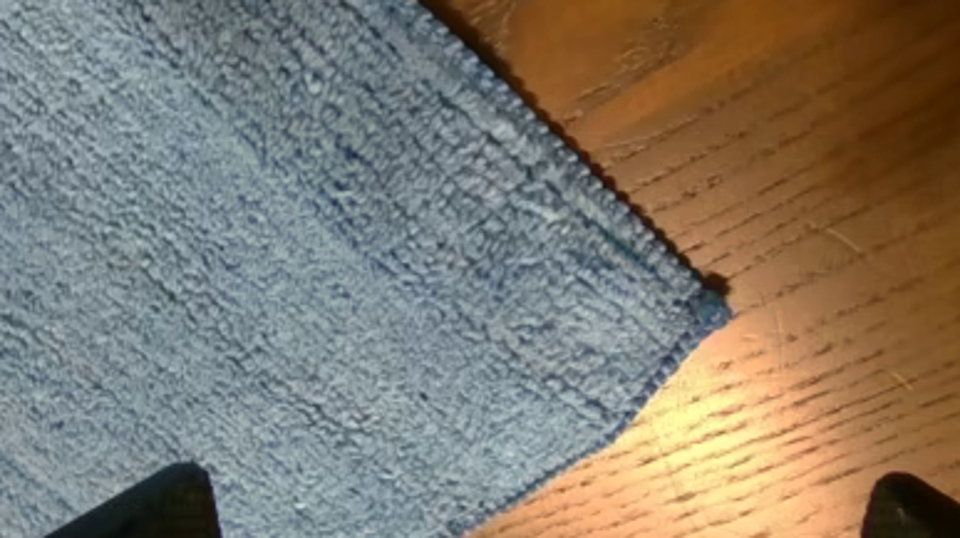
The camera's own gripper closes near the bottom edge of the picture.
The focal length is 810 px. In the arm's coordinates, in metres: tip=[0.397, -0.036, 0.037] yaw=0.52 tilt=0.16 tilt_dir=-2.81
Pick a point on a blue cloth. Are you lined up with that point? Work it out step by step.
Blue cloth: pixel (169, 214)
Where the gripper would land: (577, 333)
Error right in the picture ≈ -0.075 m
Error up in the picture ≈ 0.016 m
Picture right, in the arm's axes = (cos(yaw), sin(yaw)) = (cos(0.52), sin(0.52)) = (0.868, 0.497)
Picture up, in the arm's axes = (-sin(yaw), cos(yaw)) = (-0.497, 0.868)
Move = error right × picture right + error up × picture up = -0.075 × (0.868, 0.497) + 0.016 × (-0.497, 0.868) = (-0.073, -0.023) m
New position = tip + move = (0.397, -0.036) + (-0.073, -0.023) = (0.324, -0.059) m
Length of the move = √((-0.073)² + (-0.023)²) = 0.077 m
Lined up (within 0.02 m)? 0.077 ≥ 0.02, so no
